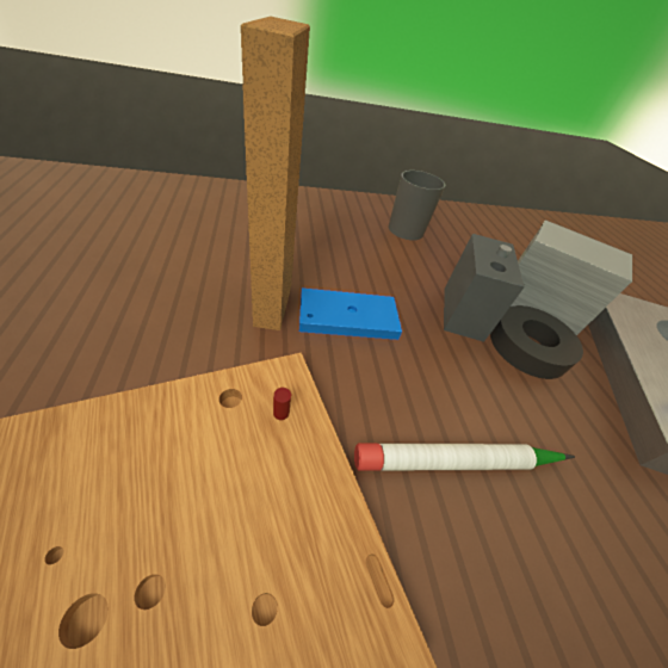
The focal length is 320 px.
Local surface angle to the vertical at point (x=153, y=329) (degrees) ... 90
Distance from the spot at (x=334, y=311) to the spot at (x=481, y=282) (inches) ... 5
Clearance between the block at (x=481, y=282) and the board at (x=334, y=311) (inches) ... 2
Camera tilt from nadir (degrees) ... 44
